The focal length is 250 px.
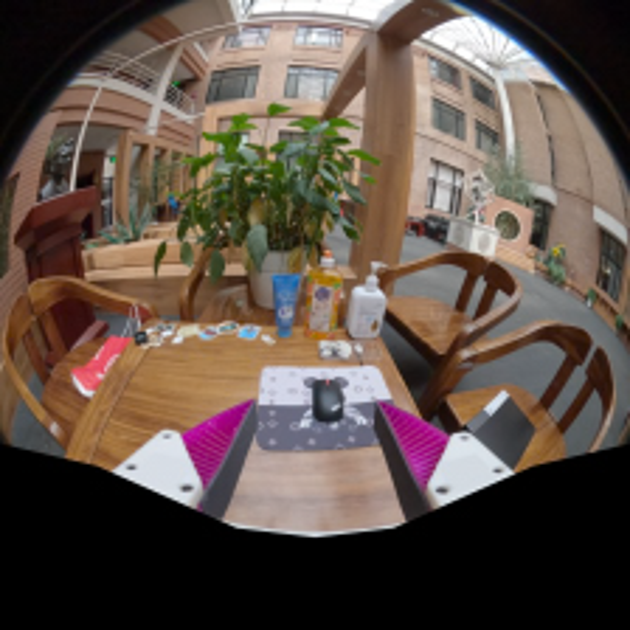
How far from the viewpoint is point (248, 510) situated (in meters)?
0.239

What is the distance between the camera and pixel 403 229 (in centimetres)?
154.9

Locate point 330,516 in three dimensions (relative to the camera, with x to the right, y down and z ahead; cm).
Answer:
(2.0, 27.1, 24.4)

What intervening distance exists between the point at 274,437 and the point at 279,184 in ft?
2.967

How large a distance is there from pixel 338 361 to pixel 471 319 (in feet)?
3.505

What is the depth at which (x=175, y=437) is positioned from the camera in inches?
3.53

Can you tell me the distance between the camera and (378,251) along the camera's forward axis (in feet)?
5.382

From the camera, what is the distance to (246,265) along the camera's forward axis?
0.916 metres

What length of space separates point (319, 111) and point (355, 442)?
4894mm

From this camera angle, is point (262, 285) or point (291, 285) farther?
point (262, 285)

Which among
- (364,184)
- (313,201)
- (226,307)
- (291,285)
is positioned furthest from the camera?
(364,184)

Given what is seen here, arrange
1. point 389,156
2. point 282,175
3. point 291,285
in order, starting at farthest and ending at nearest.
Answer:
1. point 389,156
2. point 282,175
3. point 291,285

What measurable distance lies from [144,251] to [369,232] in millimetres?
1942

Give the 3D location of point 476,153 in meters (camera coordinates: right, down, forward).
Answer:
(4.929, -4.923, 4.944)

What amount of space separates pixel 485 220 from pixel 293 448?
7.795m

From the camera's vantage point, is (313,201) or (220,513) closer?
(220,513)

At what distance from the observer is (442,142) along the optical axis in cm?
489.1

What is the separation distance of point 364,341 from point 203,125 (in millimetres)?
4898

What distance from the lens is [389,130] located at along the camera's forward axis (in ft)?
4.033

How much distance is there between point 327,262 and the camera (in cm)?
54.2

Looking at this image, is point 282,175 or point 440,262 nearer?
point 282,175

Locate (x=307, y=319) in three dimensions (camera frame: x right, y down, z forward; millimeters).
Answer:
(-18, 12, 608)

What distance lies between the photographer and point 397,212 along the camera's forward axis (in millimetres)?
1488
